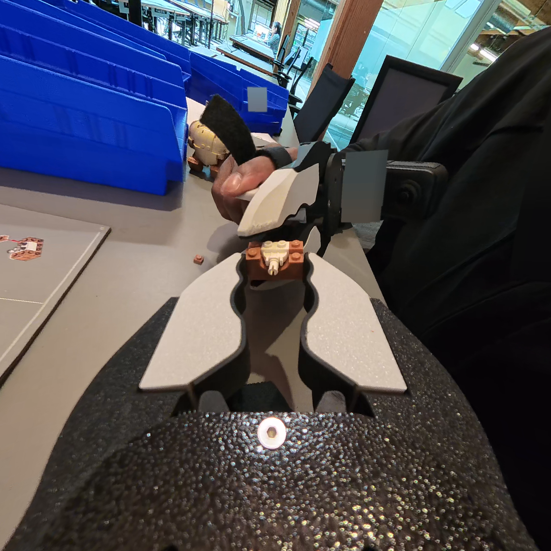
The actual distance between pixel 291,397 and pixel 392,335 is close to 13 centimetres.
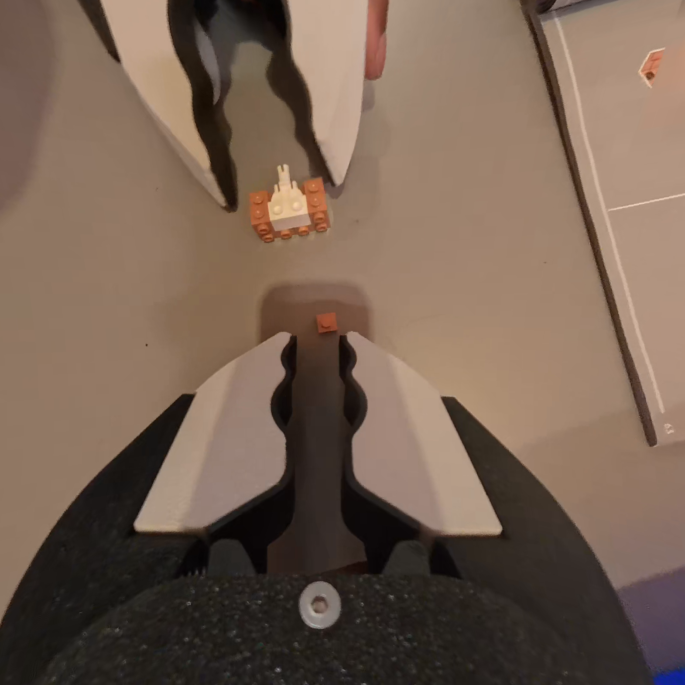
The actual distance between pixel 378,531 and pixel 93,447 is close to 15 centimetres.
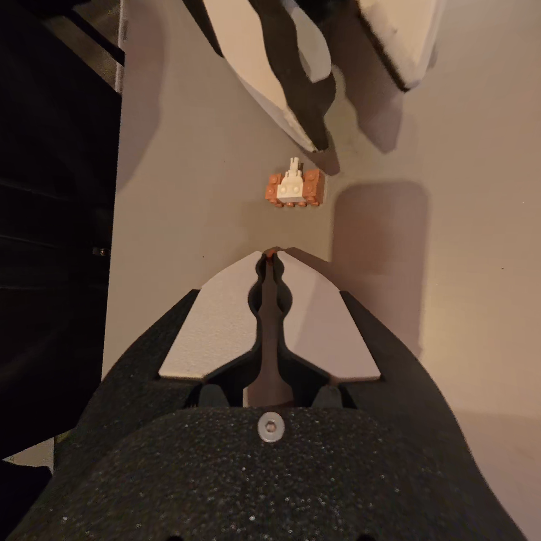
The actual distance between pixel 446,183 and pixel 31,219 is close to 28 centimetres.
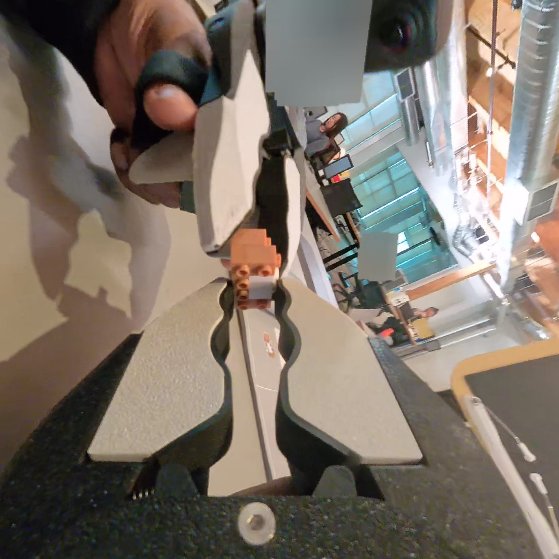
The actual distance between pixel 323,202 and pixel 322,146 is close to 96 centimetres.
